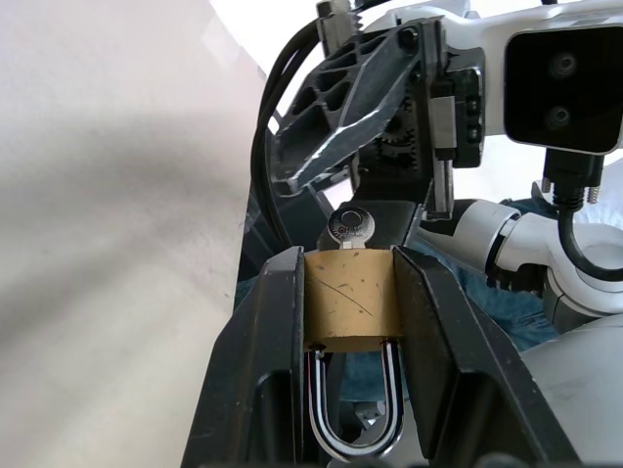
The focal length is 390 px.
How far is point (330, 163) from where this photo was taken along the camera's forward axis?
0.091 m

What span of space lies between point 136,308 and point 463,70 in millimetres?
218

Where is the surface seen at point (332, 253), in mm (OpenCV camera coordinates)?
(5, 5, 94)

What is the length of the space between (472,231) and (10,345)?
31.8 cm

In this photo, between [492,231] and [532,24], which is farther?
[492,231]

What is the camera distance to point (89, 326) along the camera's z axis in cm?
20.6

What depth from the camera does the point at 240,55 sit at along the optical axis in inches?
23.07

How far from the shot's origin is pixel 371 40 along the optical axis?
0.375ft

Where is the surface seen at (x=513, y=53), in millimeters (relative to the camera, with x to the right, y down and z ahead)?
(66, -59, 123)

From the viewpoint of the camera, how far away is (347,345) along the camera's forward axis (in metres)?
0.087

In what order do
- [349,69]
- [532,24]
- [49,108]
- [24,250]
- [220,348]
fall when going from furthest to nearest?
[49,108] → [24,250] → [532,24] → [349,69] → [220,348]

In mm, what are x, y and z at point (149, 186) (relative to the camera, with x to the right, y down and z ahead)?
(-125, -37, 295)

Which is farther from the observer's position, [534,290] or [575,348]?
[534,290]

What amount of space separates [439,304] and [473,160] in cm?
9.5

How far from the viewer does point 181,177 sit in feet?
1.096

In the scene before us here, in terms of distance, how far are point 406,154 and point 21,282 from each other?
0.632 feet

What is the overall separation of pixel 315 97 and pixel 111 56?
30.2 centimetres

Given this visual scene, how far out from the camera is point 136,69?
34.3 centimetres

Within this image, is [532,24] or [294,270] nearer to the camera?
[294,270]

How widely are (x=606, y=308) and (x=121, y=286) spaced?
1.064ft

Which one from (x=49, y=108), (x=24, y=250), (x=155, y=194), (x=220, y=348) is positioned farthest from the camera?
(x=155, y=194)

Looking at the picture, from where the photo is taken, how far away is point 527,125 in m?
0.133

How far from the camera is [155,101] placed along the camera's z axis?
34.8cm
